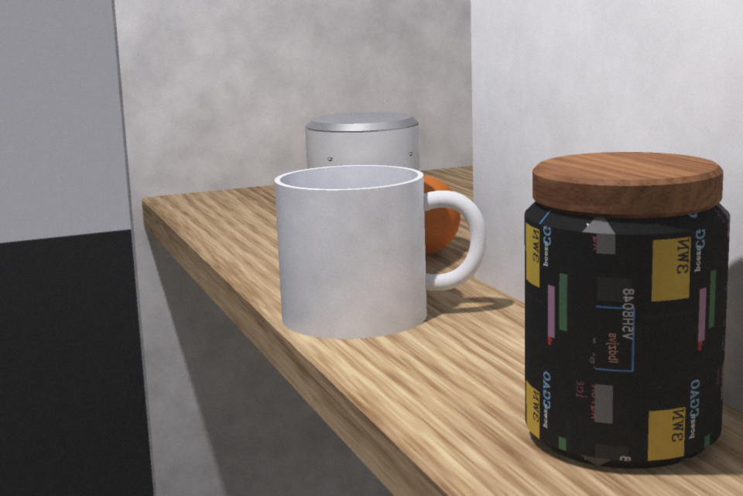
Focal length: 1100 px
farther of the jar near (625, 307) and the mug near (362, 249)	mug
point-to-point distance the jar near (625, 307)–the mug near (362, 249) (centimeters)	21.5
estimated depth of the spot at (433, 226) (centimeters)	78.1
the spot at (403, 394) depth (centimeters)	53.4
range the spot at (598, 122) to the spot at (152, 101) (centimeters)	59.8
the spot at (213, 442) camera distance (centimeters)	116.6
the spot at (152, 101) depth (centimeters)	107.1
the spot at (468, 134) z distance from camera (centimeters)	120.0
